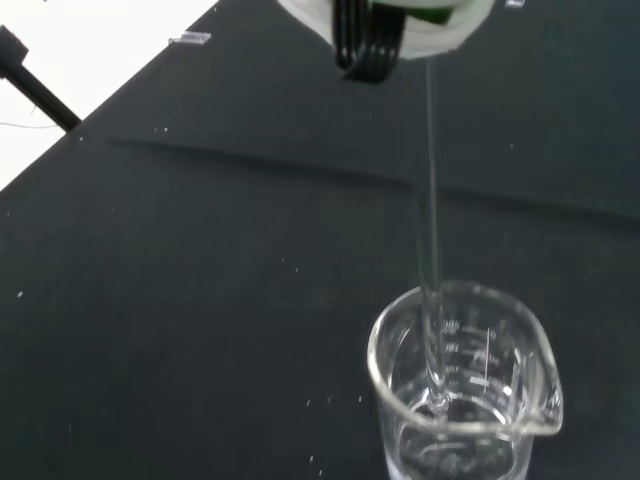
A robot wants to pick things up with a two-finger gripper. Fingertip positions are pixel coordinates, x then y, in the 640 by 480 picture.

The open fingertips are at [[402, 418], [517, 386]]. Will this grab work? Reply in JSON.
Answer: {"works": false, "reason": "too_narrow"}

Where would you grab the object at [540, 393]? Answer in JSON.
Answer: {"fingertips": [[347, 381], [576, 399]]}

